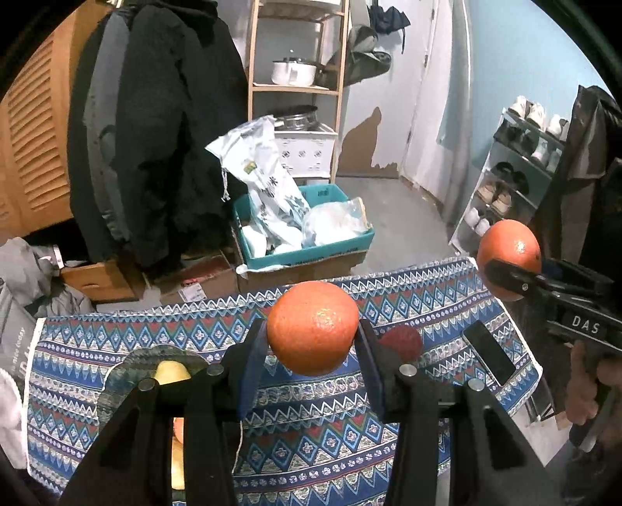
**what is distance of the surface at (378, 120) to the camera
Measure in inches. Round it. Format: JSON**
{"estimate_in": 58}

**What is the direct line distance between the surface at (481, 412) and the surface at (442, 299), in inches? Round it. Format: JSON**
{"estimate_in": 19}

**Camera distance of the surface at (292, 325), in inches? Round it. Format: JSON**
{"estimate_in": 4}

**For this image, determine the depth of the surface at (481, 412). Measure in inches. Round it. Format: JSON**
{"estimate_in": 2}

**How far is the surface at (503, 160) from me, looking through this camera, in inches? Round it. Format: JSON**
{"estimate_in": 33}

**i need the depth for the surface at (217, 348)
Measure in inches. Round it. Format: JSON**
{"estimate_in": 14}

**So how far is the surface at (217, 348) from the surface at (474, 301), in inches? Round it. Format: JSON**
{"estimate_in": 22}

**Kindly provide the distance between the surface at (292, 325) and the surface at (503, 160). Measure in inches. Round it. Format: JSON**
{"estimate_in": 54}

